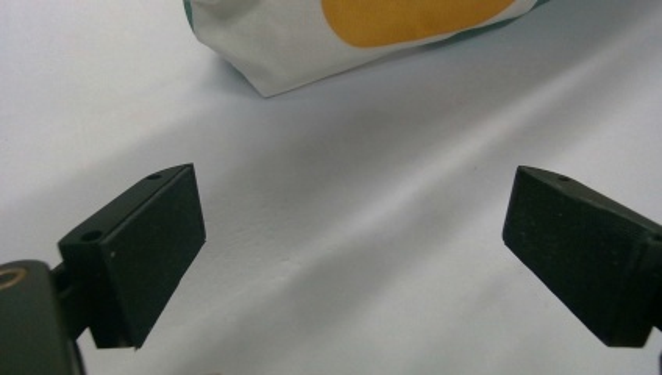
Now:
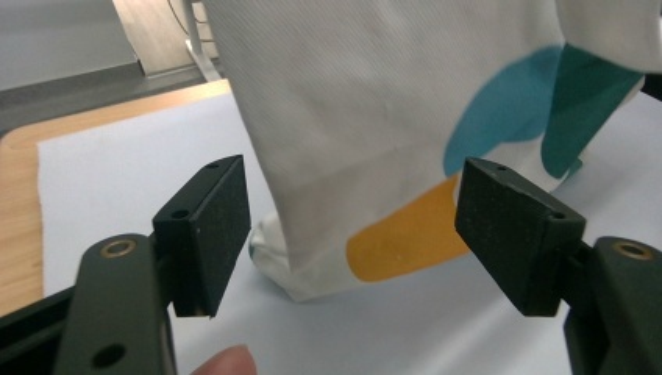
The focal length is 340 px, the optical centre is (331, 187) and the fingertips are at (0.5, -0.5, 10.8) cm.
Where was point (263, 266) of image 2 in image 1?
[210, 35]
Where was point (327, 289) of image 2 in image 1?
[302, 65]
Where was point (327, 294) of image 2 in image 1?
[306, 80]
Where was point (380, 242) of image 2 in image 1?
out of view
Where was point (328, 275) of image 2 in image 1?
[301, 40]
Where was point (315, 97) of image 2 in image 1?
out of view
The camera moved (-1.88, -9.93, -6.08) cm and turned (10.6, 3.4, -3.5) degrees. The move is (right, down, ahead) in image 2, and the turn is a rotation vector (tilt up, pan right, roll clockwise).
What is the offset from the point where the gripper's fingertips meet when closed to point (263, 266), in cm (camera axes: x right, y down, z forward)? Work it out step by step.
Same point in image 1: (210, 35)
Lens distortion: small
With the camera's turn undone = (210, 35) rotated by (-10.6, -3.4, 3.5) degrees = (203, 96)
Disparity in y = 96 − 266 = -170 px
Pixels from centre = 96 − 187 = -91 px
Depth = (focal length × move down − pixels from centre × move ahead) / disparity = (340 × (-9.93) − (-91) × (-6.08)) / (-170) = (-3376.2 − 553.28) / (-170) = -3929.48 / (-170) = 23.1 cm
Right of the camera = (x − centre x) × depth / focal length = (263 − 331) × 23.1 / 340 = -4.6 cm
Down from the camera = (y − centre y) × depth / focal length = (266 − 187) × 23.1 / 340 = 5.4 cm
From the fingertips = (right, down, depth) − fingertips = (-4.6, 5.4, 23.1) − (0.5, -0.5, 10.8) = (-5.1, 5.9, 12.3) cm
Would the fingertips close on that exact spot? no
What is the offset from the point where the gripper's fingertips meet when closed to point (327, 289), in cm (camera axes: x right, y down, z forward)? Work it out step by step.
Same point in image 1: (302, 65)
Lens distortion: small
With the camera's turn undone = (302, 65) rotated by (-10.6, -3.4, 3.5) degrees = (289, 130)
Disparity in y = 130 − 289 = -159 px
Pixels from centre = 130 − 187 = -57 px
Depth = (focal length × move down − pixels from centre × move ahead) / disparity = (340 × (-9.93) − (-57) × (-6.08)) / (-159) = (-3376.2 − 346.56) / (-159) = -3722.76 / (-159) = 23.4 cm
Right of the camera = (x − centre x) × depth / focal length = (327 − 331) × 23.4 / 340 = -0.3 cm
Down from the camera = (y − centre y) × depth / focal length = (289 − 187) × 23.4 / 340 = 7.0 cm
From the fingertips = (right, down, depth) − fingertips = (-0.3, 7.0, 23.4) − (0.5, -0.5, 10.8) = (-0.8, 7.5, 12.6) cm
Would the fingertips close on that exact spot? no
